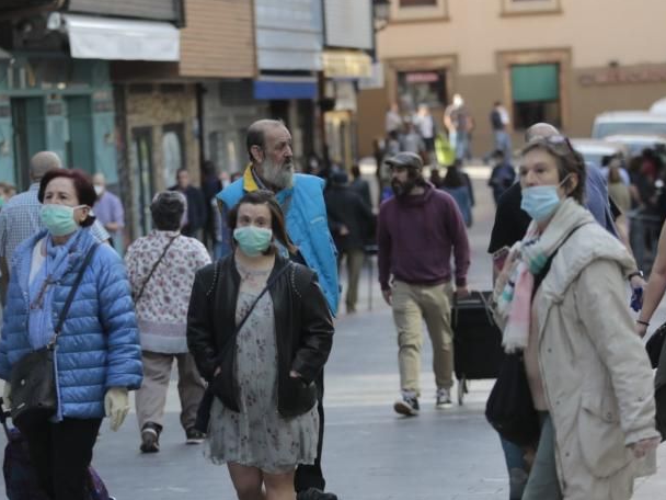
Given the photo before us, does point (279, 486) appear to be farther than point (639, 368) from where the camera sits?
Yes

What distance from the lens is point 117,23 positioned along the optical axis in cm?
2898

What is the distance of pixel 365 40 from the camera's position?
47199mm

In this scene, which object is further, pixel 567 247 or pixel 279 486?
pixel 279 486

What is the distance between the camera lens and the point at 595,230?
706 centimetres

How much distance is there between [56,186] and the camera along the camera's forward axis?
352 inches

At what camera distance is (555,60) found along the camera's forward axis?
66.9 meters

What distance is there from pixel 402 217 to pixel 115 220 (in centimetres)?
1124

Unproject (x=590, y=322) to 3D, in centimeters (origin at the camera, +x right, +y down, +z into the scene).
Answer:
(82, 23, 693)

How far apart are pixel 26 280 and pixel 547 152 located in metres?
2.75

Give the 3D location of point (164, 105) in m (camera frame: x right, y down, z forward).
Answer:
(-2.74, -2.35, 35.48)

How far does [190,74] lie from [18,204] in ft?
62.4

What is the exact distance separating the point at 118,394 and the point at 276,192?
2071 millimetres

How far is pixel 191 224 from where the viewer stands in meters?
31.1

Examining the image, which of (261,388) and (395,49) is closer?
(261,388)

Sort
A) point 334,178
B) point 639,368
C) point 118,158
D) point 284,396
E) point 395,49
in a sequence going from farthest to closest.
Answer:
point 395,49
point 118,158
point 334,178
point 284,396
point 639,368

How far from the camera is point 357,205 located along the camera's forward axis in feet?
88.0

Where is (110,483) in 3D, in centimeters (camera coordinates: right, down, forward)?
(-127, 133, 1235)

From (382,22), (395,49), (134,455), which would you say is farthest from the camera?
(395,49)

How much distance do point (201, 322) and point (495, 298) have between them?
1.73 metres

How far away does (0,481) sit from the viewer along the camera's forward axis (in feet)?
41.6

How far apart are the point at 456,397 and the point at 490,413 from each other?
9432 millimetres

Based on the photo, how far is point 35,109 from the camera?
2913cm
